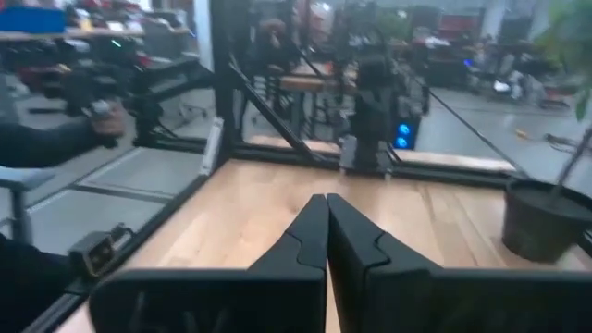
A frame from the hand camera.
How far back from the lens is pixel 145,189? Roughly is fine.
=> Approximately 2200 millimetres
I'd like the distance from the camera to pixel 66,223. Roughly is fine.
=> Approximately 1828 millimetres
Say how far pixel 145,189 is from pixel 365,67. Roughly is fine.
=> Approximately 2093 millimetres
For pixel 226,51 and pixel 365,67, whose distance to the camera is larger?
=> Pixel 226,51
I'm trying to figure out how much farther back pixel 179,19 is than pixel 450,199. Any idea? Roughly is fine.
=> Approximately 3152 millimetres
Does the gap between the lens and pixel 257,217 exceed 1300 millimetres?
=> No
